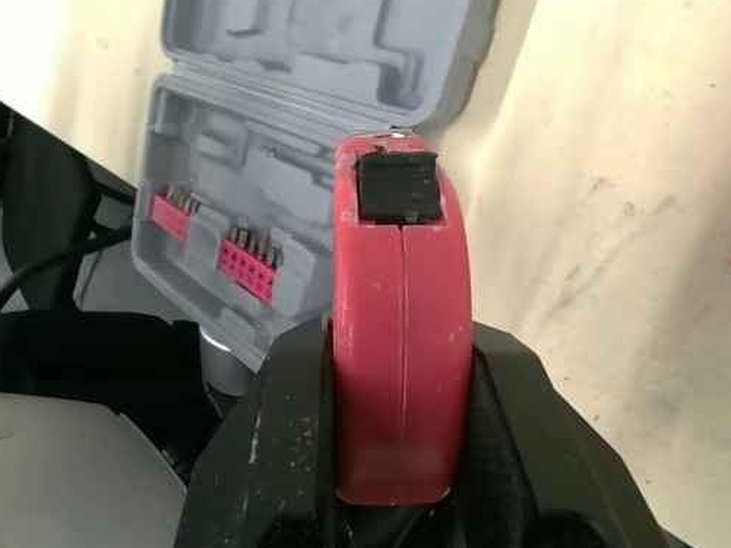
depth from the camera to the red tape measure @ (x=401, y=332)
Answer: ~7.1 centimetres
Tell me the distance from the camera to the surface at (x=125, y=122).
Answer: ~39.3 centimetres
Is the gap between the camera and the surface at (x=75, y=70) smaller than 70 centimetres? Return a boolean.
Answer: true
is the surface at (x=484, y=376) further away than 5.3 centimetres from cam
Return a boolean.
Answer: true
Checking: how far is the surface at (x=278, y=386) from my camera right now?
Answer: ~6.8 centimetres
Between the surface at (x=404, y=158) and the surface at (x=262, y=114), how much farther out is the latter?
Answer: ~17.1 centimetres
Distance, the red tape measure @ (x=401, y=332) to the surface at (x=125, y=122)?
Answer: ~38.2 centimetres
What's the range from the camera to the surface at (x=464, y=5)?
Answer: ~18.6 centimetres
